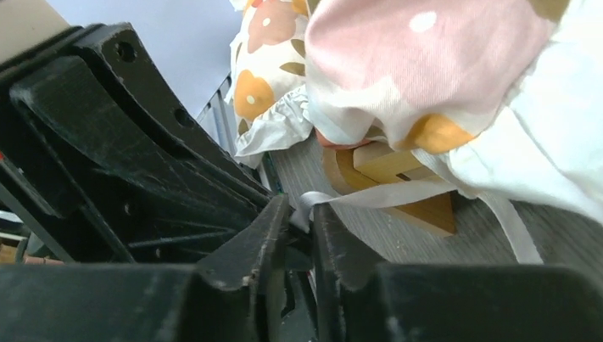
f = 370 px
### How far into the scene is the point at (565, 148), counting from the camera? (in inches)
3.1

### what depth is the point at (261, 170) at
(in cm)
42.5

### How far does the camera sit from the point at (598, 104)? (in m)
0.076

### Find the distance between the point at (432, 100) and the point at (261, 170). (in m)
0.344

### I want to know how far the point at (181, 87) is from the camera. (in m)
0.599

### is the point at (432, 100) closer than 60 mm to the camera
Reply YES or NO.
NO

